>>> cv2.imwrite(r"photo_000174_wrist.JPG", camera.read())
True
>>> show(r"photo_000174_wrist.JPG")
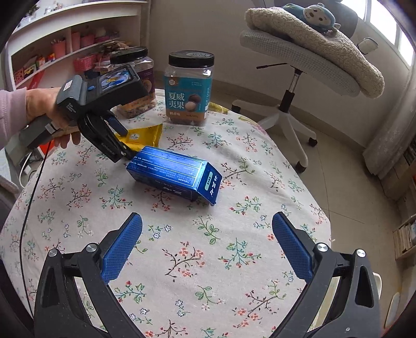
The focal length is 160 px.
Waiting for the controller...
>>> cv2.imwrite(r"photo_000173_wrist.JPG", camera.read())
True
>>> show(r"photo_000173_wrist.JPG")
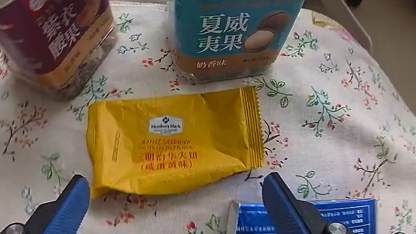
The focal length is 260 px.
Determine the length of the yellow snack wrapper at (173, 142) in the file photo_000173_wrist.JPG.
I'd put the yellow snack wrapper at (173, 142) in the file photo_000173_wrist.JPG at 12.4 cm.

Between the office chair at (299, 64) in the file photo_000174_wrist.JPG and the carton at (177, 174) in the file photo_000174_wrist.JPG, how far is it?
49.6 cm

